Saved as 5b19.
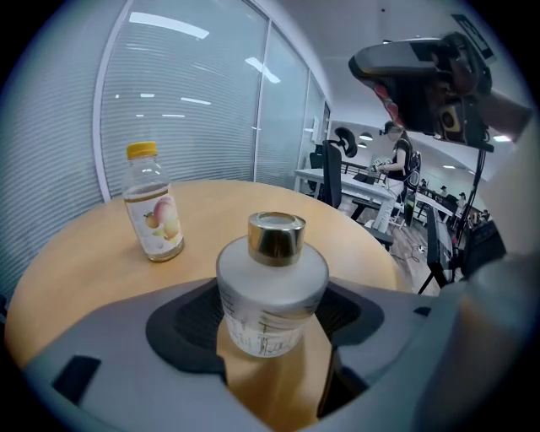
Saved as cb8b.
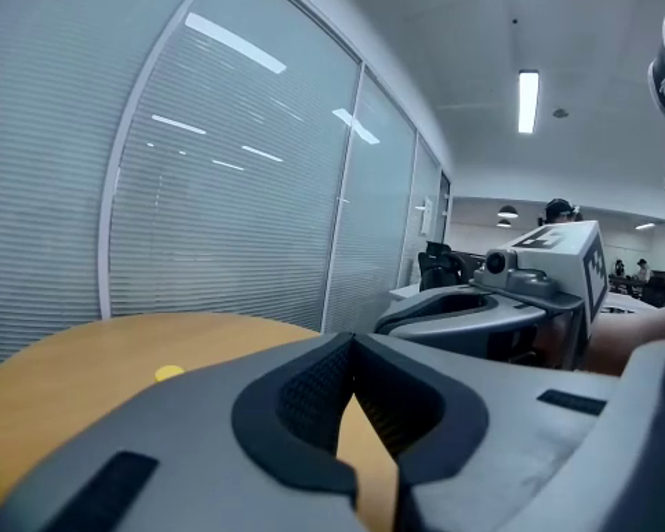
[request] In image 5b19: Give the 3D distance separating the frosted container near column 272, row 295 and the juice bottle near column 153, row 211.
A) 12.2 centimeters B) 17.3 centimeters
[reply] B)
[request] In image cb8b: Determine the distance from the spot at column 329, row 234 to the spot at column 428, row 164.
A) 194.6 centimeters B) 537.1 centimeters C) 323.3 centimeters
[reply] A)
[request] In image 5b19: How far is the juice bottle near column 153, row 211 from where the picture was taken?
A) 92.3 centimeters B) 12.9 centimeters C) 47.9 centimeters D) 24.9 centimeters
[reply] B)
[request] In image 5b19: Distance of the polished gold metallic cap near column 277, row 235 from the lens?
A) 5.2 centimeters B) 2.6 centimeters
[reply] A)
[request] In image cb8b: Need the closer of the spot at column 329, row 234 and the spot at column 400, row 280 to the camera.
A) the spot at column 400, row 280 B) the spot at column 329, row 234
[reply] B)
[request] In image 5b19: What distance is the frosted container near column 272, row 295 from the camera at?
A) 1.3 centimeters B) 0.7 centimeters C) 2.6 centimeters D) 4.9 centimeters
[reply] D)
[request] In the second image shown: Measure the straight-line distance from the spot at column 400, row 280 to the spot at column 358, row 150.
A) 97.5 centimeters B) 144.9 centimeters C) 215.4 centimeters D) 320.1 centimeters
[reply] B)
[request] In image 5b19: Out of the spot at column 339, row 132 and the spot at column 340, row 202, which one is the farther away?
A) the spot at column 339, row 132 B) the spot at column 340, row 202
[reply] B)
